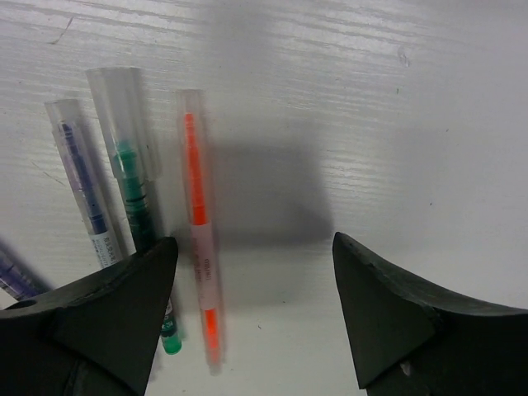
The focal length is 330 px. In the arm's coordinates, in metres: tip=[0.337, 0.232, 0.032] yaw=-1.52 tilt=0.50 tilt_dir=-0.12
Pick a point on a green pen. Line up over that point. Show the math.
Green pen: pixel (112, 87)
Where the gripper would land: (253, 240)
Offset right in the picture ≈ -0.049 m
Offset up in the picture ≈ 0.069 m
Picture right, in the arm's axes = (cos(yaw), sin(yaw)) = (cos(-1.52), sin(-1.52)) = (0.051, -0.999)
Picture up, in the arm's axes = (-sin(yaw), cos(yaw)) = (0.999, 0.051)
Move = offset right * picture right + offset up * picture up = -0.049 * (0.051, -0.999) + 0.069 * (0.999, 0.051) = (0.066, 0.052) m
New position = tip + move = (0.337, 0.232) + (0.066, 0.052) = (0.403, 0.284) m
Length of the move = sqrt(0.066^2 + 0.052^2) = 0.084 m
Lined up before the move (within 0.02 m)? 0.084 >= 0.02, so no
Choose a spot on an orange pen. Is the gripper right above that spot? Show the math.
Orange pen: pixel (190, 115)
Where the gripper would land: (253, 240)
Offset right in the picture ≈ -0.022 m
Offset up in the picture ≈ 0.057 m
Picture right, in the arm's axes = (cos(yaw), sin(yaw)) = (cos(-1.52), sin(-1.52)) = (0.051, -0.999)
Picture up, in the arm's axes = (-sin(yaw), cos(yaw)) = (0.999, 0.051)
Move = offset right * picture right + offset up * picture up = -0.022 * (0.051, -0.999) + 0.057 * (0.999, 0.051) = (0.056, 0.025) m
New position = tip + move = (0.337, 0.232) + (0.056, 0.025) = (0.393, 0.257) m
Length of the move = sqrt(0.056^2 + 0.025^2) = 0.061 m
Lined up (within 0.02 m)? 0.061 >= 0.02, so no
